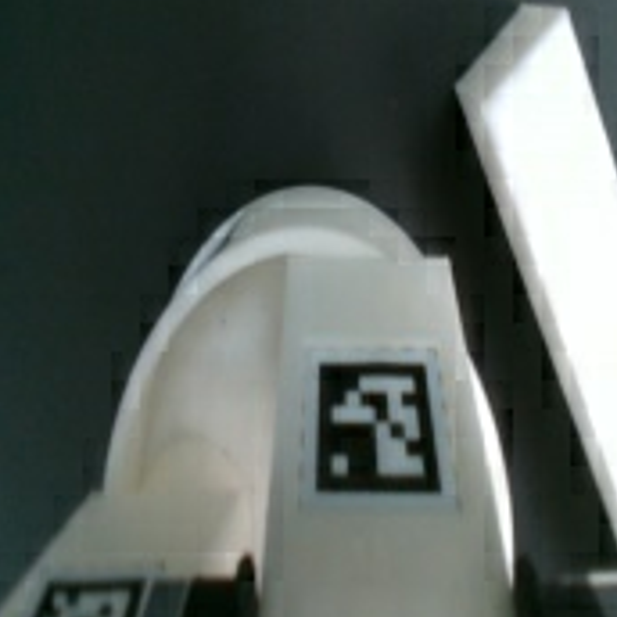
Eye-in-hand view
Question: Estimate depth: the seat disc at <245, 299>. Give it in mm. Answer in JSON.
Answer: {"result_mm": 158}

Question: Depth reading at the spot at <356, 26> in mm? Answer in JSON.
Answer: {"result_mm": 146}

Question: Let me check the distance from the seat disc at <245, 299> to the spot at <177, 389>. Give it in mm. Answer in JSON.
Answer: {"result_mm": 24}

